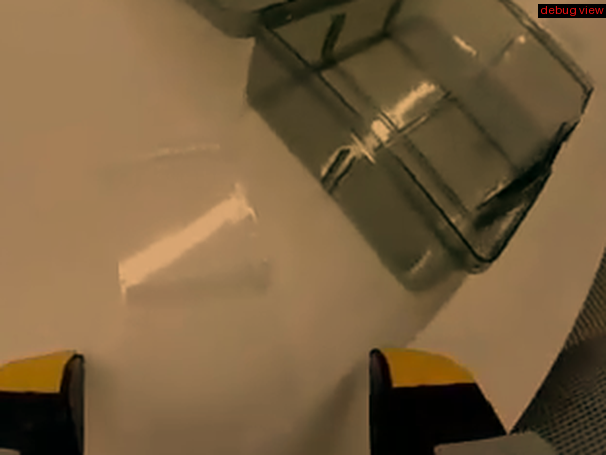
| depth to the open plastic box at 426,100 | 20.0 cm |
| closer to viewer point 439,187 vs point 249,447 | Point 249,447 |
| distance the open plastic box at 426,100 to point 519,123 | 6.9 cm |
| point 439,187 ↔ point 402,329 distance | 6.7 cm |
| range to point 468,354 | 15.7 cm |
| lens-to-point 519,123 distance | 21.7 cm |
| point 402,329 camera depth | 15.3 cm |
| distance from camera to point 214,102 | 16.7 cm |
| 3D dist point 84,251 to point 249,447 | 9.0 cm |
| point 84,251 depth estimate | 13.0 cm |
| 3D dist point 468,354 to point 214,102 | 15.3 cm |
